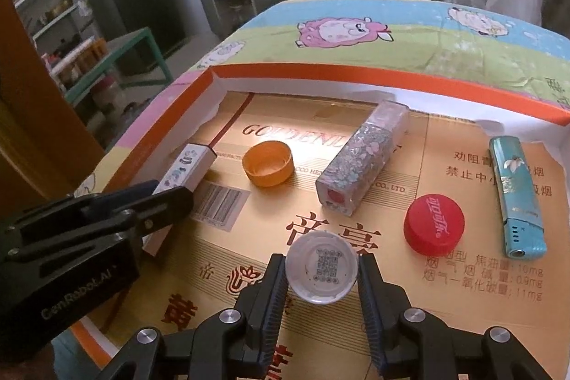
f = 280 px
The depth of the QR code at x=326, y=273 relative to the orange cap at x=267, y=163, from the camera's perspective: closer.
Sliding the orange cap at x=267, y=163 over to the QR code at x=326, y=273 would move it in the image in this vertical direction: down.
